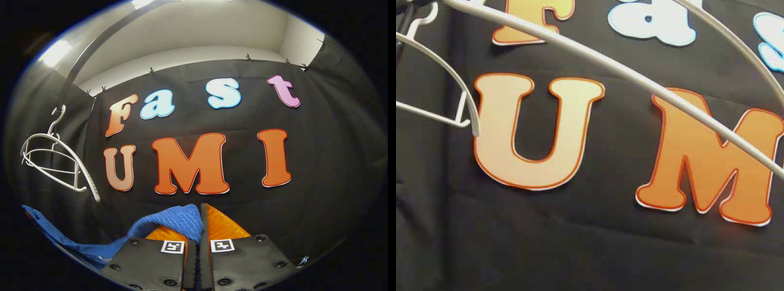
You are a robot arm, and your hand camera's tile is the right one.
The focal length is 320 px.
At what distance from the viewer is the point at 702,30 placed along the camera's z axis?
2.346 feet

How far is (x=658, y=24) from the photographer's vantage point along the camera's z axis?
2.384 ft

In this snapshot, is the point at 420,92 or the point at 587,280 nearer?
the point at 587,280

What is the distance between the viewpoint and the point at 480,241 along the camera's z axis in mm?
672

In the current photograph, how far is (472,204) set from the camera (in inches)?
27.17

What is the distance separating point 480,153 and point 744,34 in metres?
0.780

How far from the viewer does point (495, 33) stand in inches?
30.11

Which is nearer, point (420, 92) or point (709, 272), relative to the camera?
point (709, 272)

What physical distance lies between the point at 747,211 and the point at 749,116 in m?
0.236

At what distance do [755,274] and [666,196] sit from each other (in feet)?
1.008

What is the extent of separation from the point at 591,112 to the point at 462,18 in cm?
50.7

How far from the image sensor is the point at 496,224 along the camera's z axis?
2.214 feet

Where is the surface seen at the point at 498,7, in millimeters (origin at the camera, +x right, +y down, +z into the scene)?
(-228, -456, 783)

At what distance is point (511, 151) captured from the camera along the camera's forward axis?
2.288 feet

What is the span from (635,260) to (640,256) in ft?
0.047

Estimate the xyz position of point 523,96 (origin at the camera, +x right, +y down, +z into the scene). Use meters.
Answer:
(-0.154, -0.133, 0.720)

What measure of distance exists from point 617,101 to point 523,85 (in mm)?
225

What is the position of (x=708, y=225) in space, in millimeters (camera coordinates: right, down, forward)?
(266, 181, 622)

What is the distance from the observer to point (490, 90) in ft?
2.375

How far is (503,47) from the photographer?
0.752 metres
